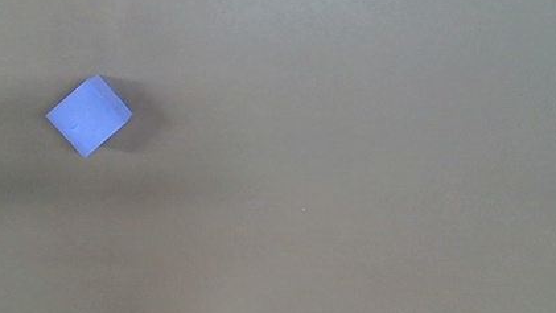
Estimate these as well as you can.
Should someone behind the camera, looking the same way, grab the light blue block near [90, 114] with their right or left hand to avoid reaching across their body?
left
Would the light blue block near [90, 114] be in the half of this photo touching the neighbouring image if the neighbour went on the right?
no
